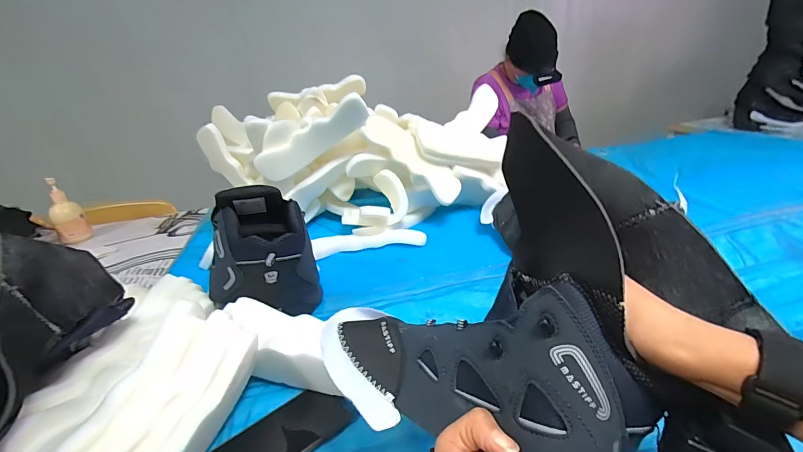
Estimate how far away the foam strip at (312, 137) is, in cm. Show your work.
Opposite edges: (256, 169), (359, 95)
True size ≈ 26.8 cm
Apparent size = √((359 − 256)² + (169 − 95)²) = 127 px
Focal length ≈ 390 px
Distance = focal length × true size ÷ apparent size = 390 × 26.8 ÷ 127 = 82.3 cm
